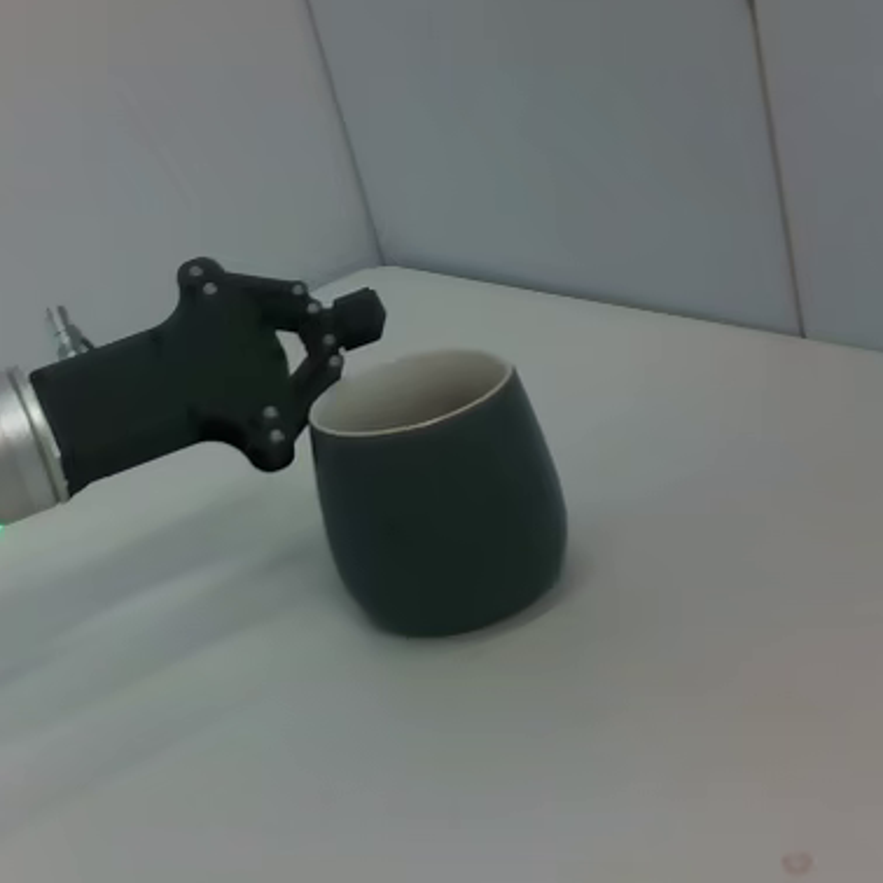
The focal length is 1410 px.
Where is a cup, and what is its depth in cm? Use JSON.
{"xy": [445, 503], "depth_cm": 50.6}
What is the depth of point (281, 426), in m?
0.541
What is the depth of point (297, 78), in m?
0.951
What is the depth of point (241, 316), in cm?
53.6
